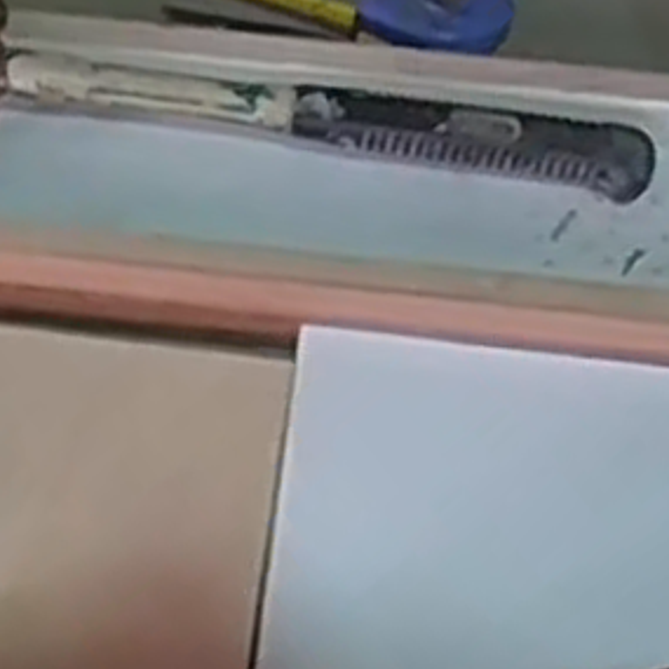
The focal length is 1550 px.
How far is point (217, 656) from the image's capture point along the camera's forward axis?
545 mm

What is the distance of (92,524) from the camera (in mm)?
569

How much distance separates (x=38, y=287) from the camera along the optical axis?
24.64 inches

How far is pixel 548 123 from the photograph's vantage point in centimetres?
69.0

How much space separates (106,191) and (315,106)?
99mm

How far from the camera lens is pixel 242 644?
0.548 metres

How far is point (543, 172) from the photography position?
0.689 metres

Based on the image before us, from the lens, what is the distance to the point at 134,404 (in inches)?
23.65

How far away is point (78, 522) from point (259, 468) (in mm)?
72

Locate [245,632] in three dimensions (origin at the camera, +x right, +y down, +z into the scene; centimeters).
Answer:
(-3.2, 10.7, 55.1)

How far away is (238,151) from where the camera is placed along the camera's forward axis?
2.236 ft

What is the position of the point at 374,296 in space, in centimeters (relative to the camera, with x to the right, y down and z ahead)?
(1.6, -1.5, 62.8)

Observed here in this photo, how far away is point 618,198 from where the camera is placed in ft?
2.262

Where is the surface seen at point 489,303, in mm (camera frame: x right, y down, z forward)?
(61, -12, 624)
